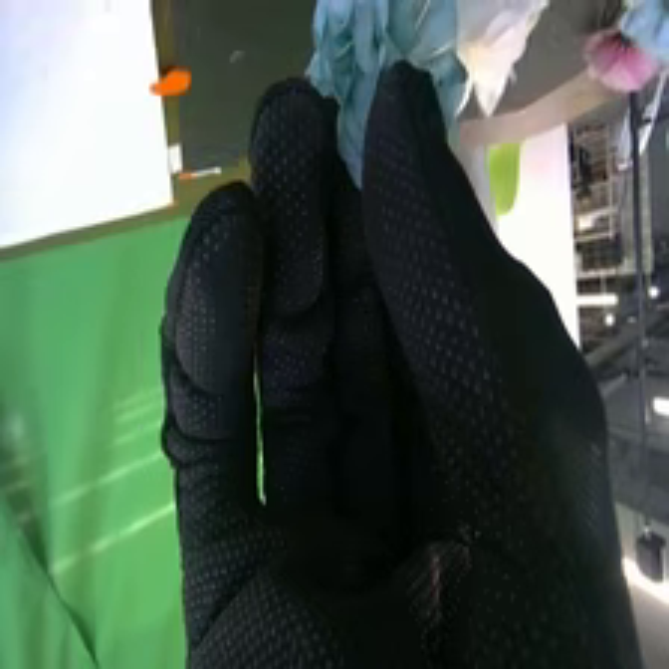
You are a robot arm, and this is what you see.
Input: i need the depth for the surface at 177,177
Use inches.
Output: Around 11.2 in.
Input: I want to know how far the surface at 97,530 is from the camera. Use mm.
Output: Around 1122 mm.
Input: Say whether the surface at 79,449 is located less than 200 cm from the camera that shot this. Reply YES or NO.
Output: YES.
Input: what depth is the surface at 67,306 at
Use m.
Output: Around 1.076 m.
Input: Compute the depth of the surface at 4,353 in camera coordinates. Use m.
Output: Around 1.016 m.
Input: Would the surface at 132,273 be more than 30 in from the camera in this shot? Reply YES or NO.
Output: YES.
